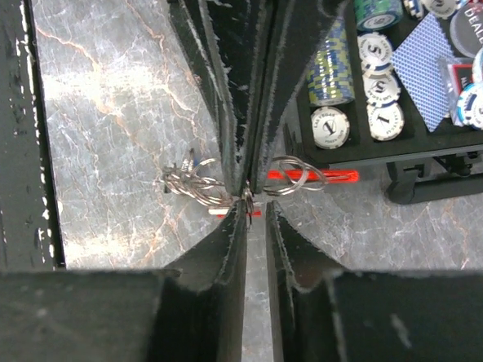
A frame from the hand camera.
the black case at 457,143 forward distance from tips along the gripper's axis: 0.138 m
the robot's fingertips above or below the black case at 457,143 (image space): below
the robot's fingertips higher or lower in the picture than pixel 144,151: lower
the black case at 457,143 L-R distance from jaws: 0.182 m right
